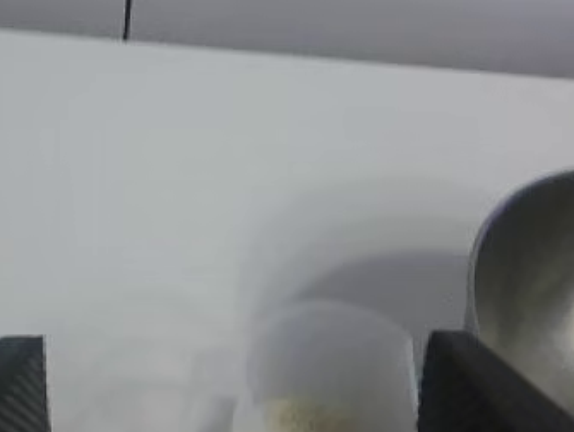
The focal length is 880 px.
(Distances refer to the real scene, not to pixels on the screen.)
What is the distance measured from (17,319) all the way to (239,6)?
1.024ft

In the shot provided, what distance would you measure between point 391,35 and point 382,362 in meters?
0.35

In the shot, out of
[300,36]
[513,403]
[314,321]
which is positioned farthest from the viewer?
[300,36]

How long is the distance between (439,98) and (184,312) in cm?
23.9

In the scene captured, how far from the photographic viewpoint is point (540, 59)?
67.9 centimetres

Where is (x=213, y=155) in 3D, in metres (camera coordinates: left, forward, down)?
(0.040, 0.480, -0.033)

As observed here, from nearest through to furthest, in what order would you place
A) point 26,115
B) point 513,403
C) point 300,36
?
1. point 513,403
2. point 26,115
3. point 300,36

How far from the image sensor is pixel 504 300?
38.6 centimetres

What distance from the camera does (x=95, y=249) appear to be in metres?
0.42

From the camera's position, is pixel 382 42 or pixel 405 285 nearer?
pixel 405 285

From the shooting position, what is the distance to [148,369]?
1.244ft

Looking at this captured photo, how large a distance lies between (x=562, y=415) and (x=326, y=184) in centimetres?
38.5

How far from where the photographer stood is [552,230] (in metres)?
0.39

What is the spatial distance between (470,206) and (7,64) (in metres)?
0.27

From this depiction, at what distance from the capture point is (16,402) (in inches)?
4.15

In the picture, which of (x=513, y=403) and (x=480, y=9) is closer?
(x=513, y=403)

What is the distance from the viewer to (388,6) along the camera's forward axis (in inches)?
24.77

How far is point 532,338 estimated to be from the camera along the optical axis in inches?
16.12

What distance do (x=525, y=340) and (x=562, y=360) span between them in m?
0.02

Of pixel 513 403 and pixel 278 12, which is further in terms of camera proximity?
pixel 278 12

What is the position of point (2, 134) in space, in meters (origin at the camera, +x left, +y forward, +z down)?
(0.150, 0.459, -0.043)

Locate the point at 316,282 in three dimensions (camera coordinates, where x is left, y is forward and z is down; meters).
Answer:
(-0.014, 0.431, 0.032)

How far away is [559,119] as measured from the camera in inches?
22.27
